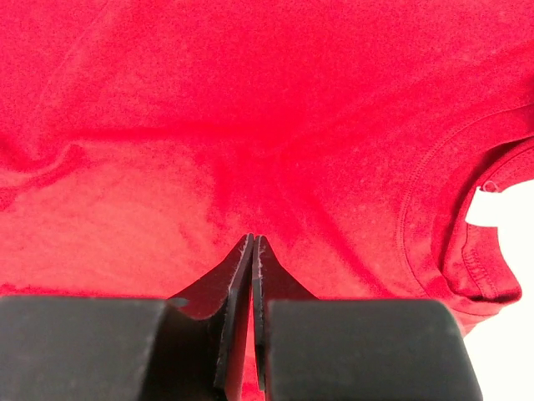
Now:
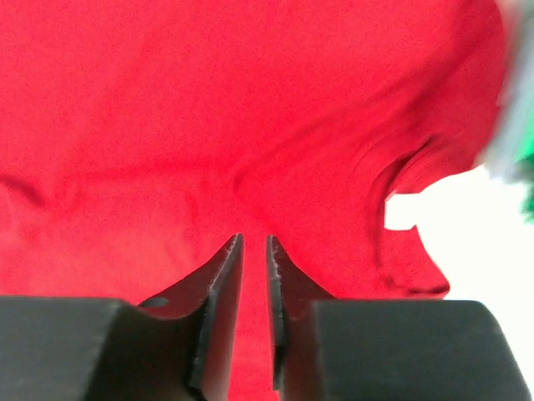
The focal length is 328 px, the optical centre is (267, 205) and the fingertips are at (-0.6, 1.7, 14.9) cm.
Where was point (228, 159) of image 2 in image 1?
[269, 130]
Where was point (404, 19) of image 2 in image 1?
out of view
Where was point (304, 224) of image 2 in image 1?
[359, 214]
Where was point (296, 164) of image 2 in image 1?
[358, 144]
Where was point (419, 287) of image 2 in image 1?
[483, 294]
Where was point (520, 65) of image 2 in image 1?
out of view
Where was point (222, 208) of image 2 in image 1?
[258, 188]
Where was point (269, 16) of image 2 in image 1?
out of view
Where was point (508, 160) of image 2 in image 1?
out of view
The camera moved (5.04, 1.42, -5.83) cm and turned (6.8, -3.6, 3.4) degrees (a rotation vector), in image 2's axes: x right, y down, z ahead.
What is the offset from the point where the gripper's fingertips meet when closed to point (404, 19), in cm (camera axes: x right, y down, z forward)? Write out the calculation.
Same point in image 1: out of view, so can't triangulate
Estimated depth ≈ 22.3 cm
Right of the camera ≈ 9.5 cm
Down from the camera ≈ -12.8 cm
From the fingertips = (right, down, depth) − fingertips = (9.5, -12.8, 22.3) − (-0.6, 1.7, 14.9) = (10.1, -14.5, 7.4) cm
Would the fingertips close on that exact spot? no
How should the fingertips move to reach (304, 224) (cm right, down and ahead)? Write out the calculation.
Same point in image 1: (359, 214)
Lens distortion: small
Corrected for the turn = (359, 214) rotated by (-6.8, 3.6, -3.4) degrees = (384, 248)
Parallax in x = 384 − 304 = 80 px
Pixels from centre = 384 − 267 = 117 px
Depth = (focal length × move right − pixels from centre × move ahead) ÷ parallax = (328 × 5.04 − 117 × (-5.83)) ÷ 80 = (1653.12 − (-682.11)) ÷ 80 = 2335.23 ÷ 80 = 29.2 cm
Right of the camera = (x − centre x) × depth ÷ focal length = (304 − 267) × 29.2 ÷ 328 = 3.3 cm
Down from the camera = (y − centre y) × depth ÷ focal length = (224 − 205) × 29.2 ÷ 328 = 1.7 cm
From the fingertips = (right, down, depth) − fingertips = (3.3, 1.7, 29.2) − (-0.6, 1.7, 14.9) = (3.9, 0.0, 14.3) cm
Would the fingertips close on that exact spot? no
